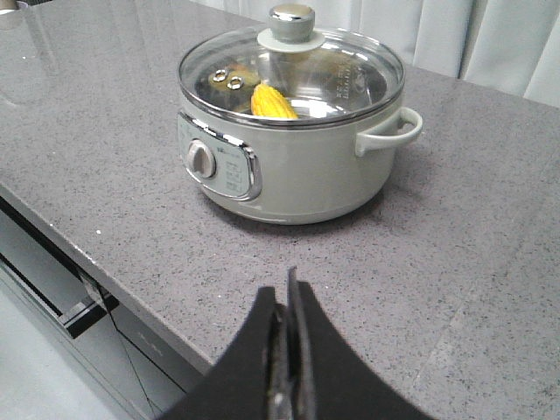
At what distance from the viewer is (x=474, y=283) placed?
41.3 cm

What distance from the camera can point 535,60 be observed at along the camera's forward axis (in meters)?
0.67

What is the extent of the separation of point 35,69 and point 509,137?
2.597ft

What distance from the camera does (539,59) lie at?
656 millimetres

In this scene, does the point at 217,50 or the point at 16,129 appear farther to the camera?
the point at 16,129

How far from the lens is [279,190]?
1.352ft

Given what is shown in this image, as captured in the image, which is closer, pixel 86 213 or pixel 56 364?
pixel 86 213

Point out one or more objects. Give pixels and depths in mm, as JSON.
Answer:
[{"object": "pot", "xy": [289, 167], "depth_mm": 395}, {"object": "round knob", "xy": [290, 21], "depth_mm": 412}, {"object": "yellow corn", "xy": [273, 102], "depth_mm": 495}]

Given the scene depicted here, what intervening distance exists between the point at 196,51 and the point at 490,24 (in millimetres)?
464

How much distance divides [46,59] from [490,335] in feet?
2.77

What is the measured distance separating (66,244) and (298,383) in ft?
1.48

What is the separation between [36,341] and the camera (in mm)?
1253

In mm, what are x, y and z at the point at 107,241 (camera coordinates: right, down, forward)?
(-180, 45, 457)

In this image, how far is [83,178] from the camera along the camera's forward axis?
0.54m

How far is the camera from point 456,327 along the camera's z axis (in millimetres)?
378

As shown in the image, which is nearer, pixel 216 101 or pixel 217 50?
pixel 216 101

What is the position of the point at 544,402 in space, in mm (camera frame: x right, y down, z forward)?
(203, 153, 328)

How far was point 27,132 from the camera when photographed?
2.033 feet
